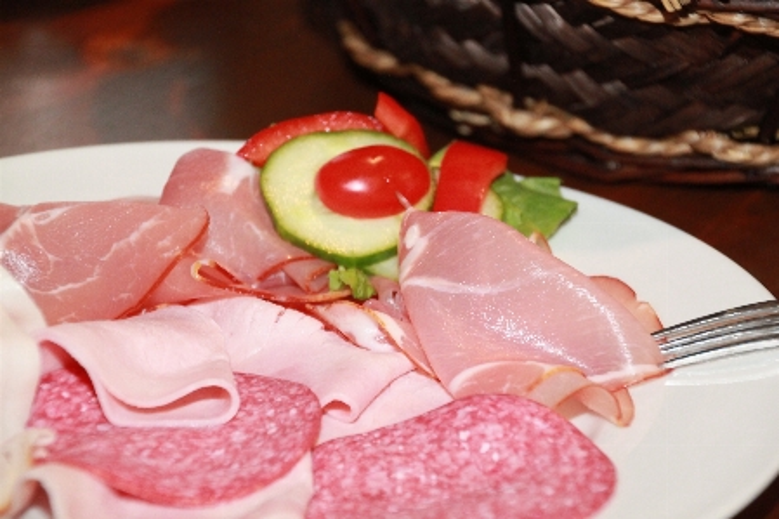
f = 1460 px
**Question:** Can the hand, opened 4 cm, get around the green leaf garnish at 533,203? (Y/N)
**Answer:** Y

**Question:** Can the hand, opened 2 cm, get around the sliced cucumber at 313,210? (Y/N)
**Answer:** N

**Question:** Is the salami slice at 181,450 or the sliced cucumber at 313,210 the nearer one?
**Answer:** the salami slice

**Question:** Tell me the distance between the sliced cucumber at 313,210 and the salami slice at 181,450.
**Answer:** 11 cm

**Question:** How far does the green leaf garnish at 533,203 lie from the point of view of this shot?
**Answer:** 50 cm

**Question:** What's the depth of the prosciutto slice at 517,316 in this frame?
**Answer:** 44 cm

